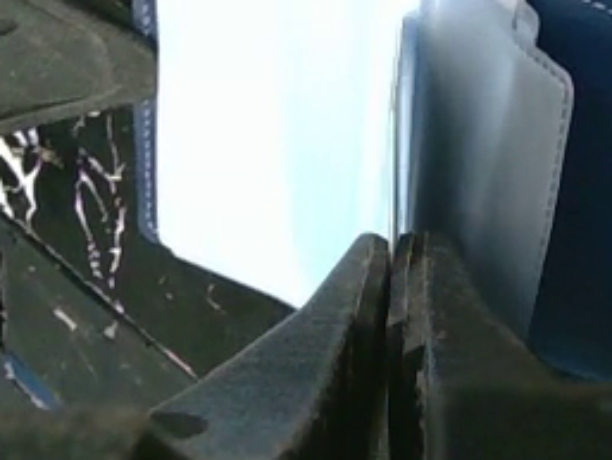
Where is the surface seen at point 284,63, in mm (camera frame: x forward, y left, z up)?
(194, 4, 34)

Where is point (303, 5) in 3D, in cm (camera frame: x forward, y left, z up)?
(18.5, 0.0, 4.4)

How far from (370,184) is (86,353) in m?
0.173

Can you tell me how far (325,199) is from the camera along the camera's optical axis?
0.668ft

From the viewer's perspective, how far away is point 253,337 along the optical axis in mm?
259

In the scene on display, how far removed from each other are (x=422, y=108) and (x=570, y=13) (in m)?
0.031

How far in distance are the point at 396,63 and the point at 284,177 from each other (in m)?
0.047

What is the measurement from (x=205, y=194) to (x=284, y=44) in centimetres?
5.0

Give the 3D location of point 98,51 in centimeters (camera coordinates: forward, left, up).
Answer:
(21.7, 4.6, 4.1)

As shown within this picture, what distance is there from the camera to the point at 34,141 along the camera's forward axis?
29.9 centimetres

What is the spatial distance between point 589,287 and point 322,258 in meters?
0.067

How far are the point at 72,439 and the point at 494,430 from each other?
17 millimetres

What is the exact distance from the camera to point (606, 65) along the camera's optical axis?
150 mm

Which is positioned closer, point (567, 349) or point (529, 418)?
point (529, 418)

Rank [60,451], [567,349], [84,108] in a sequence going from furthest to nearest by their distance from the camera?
[84,108] > [567,349] > [60,451]

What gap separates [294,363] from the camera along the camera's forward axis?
0.299 ft

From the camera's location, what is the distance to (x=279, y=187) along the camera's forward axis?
211 mm

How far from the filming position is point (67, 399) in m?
0.359

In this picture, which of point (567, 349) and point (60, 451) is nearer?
point (60, 451)

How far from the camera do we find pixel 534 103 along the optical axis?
0.148m

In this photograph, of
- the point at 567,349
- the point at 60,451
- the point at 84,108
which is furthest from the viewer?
the point at 84,108

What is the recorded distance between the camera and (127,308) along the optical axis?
0.300m
